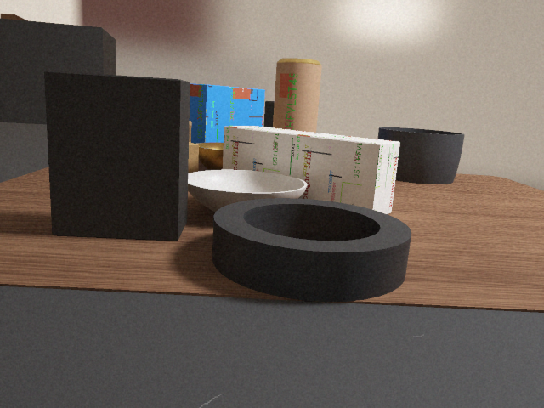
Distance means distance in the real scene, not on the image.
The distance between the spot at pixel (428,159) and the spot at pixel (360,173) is 21.9 cm.
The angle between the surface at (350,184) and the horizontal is 90°.
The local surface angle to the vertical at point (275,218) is 0°.
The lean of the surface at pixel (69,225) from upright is 0°.
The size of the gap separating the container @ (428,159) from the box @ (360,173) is 16.7 cm.
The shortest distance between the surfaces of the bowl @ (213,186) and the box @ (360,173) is 0.5 cm.
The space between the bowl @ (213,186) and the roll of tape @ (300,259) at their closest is 0.6 cm.
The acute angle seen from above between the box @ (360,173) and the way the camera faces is 55°.
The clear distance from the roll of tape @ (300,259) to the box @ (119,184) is 2.6 cm.
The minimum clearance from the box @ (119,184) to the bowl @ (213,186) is 0.5 cm.
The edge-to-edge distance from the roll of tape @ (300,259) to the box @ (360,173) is 5.6 cm.
